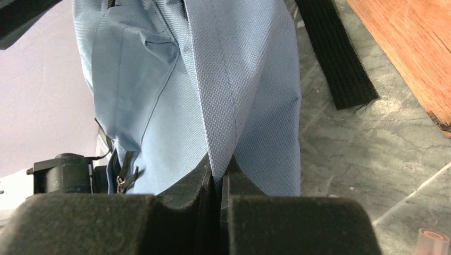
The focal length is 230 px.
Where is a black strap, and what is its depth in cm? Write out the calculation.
Pixel: (335, 53)
Edges: (317, 57), (350, 44)
Size in pixels = √((350 - 317)² + (57 - 44)²) = 35 px
Physical size ≈ 2.5 cm
Distance = focal length · physical size / size in pixels = 230 · 2.5 / 35 = 16.4 cm
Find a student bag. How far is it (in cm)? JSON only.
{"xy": [160, 79], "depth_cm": 23.4}
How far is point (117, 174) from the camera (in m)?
0.409
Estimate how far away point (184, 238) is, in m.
0.053
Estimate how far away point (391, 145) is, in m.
0.143
